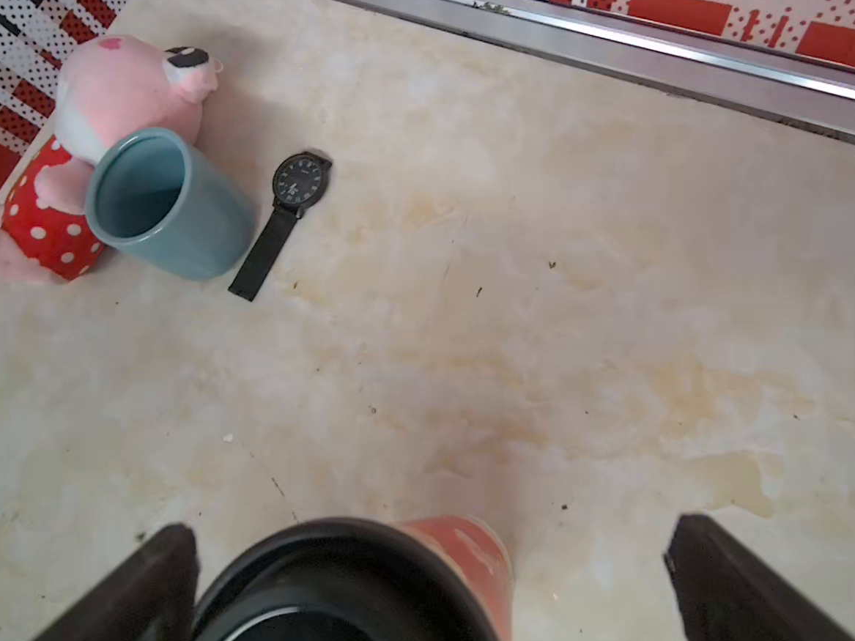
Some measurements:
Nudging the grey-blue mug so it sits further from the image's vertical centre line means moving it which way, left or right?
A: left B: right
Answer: A
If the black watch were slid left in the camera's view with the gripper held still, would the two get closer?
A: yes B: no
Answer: B
